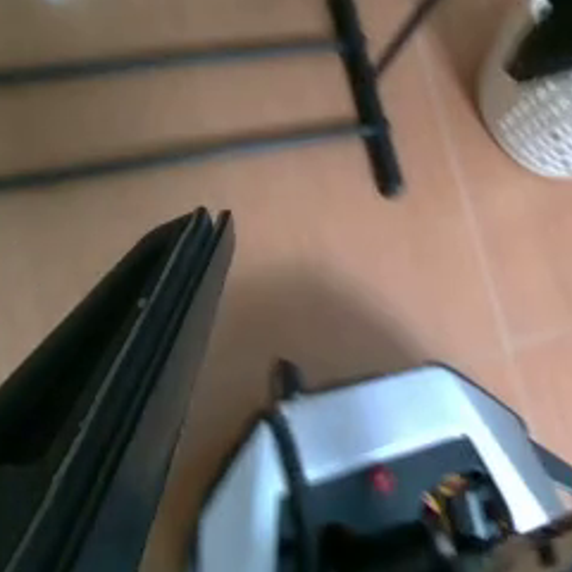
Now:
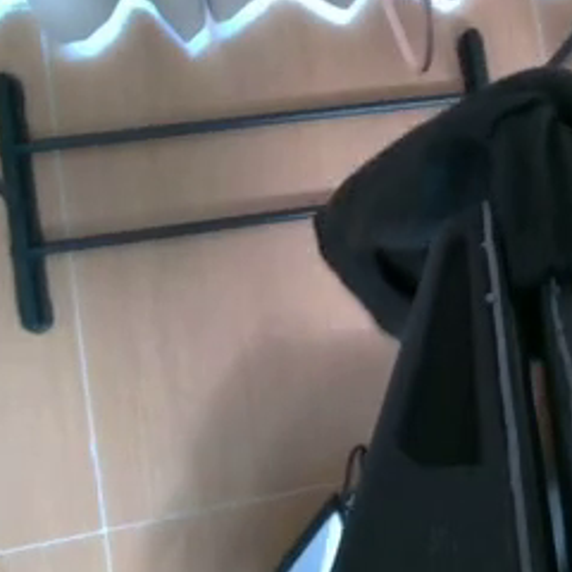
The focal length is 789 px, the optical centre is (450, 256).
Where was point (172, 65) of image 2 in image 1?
[28, 7]
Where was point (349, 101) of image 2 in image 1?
[223, 47]
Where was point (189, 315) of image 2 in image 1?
[68, 266]
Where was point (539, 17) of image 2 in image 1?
out of view
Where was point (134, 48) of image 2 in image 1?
out of view
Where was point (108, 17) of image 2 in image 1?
out of view
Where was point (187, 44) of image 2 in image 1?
out of view
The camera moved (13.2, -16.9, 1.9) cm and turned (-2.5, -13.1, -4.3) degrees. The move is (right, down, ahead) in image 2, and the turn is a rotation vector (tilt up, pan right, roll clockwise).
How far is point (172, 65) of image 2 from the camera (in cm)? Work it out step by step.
Match in image 1: (28, 7)
Lens distortion: small
Corrected for the turn = (28, 7) rotated by (2.5, 13.1, 4.3) degrees = (253, -31)
Parallax in y = -31 − 65 = -96 px
Pixels from centre = -31 − 256 = -287 px
Depth = (focal length × move down − pixels from centre × move ahead) / parallax = (789 × (-16.9) − (-287) × 1.9) / (-96) = (-13334.1 − (-545.3)) / (-96) = -12788.8 / (-96) = 133.2 cm
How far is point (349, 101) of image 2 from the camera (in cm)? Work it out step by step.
Match in image 1: (223, 47)
Lens distortion: small
Corrected for the turn = (223, 47) rotated by (2.5, 13.1, 4.3) degrees = (425, 8)
Parallax in y = 8 − 101 = -93 px
Pixels from centre = 8 − 256 = -248 px
Depth = (focal length × move down − pixels from centre × move ahead) / parallax = (789 × (-16.9) − (-248) × 1.9) / (-93) = (-13334.1 − (-471.2)) / (-93) = -12862.9 / (-93) = 138.3 cm
